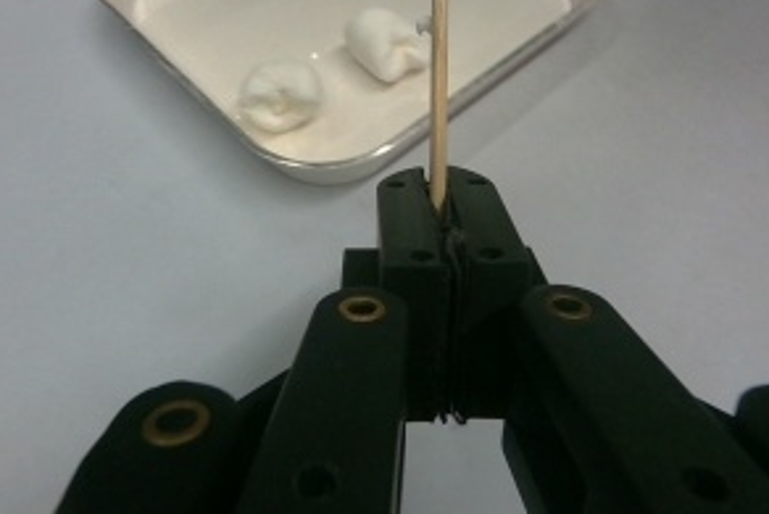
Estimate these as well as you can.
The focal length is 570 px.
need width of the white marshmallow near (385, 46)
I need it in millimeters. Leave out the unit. 21
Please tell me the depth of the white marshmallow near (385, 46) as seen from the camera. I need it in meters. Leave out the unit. 0.190
